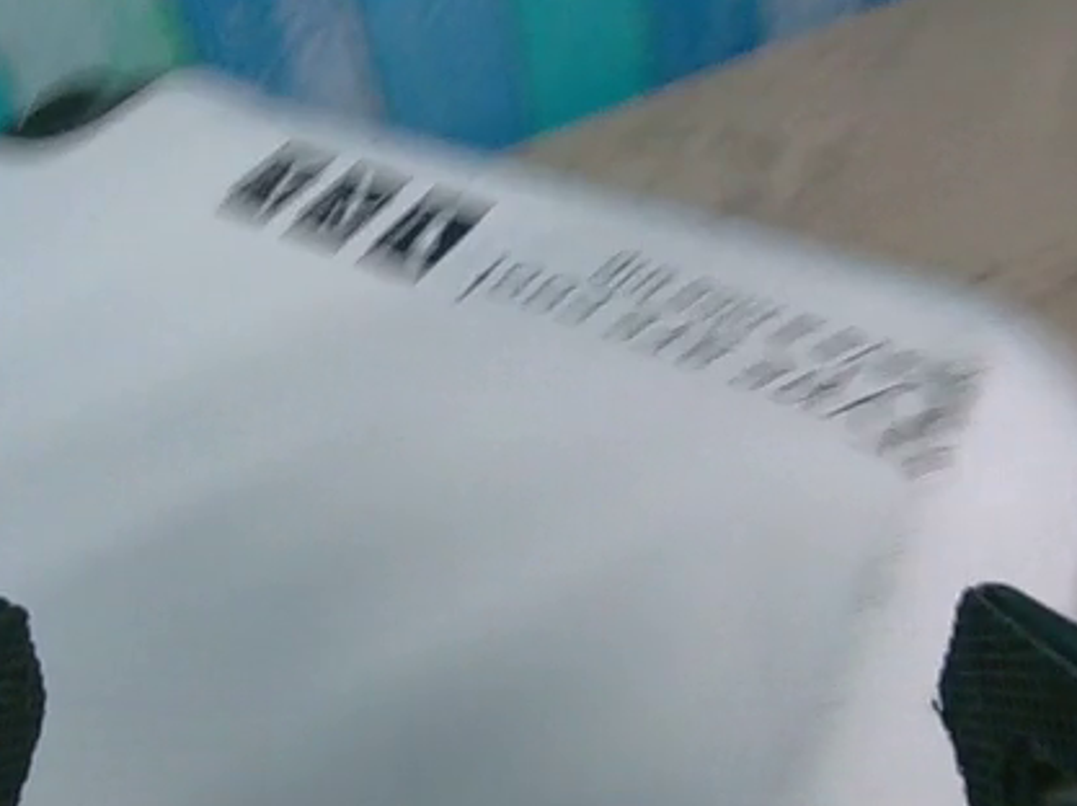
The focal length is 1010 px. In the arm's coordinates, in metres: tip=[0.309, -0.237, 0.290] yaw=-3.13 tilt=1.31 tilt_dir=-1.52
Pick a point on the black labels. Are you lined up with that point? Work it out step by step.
Black labels: at (362, 215)
Where the gripper would land if lowered straight down: below the image
Offset right in the image ≈ -0.044 m
Offset up in the image ≈ 0.173 m
Image right, in the arm's axes = (cos(yaw), sin(yaw)) = (cos(-3.13), sin(-3.13)) = (-1.000, -0.012)
Image up, in the arm's axes = (-sin(yaw), cos(yaw)) = (0.012, -1.000)
Move = offset right · image right + offset up · image up = -0.044 · (-1.000, -0.012) + 0.173 · (0.012, -1.000) = (0.046, -0.172) m
Target = tip + move = (0.309, -0.237) + (0.046, -0.172) = (0.355, -0.409) m
Distance to move = √(0.046² + (-0.172)²) = 0.178 m
Lined up (within 0.02 m)? 0.178 ≥ 0.02, so no
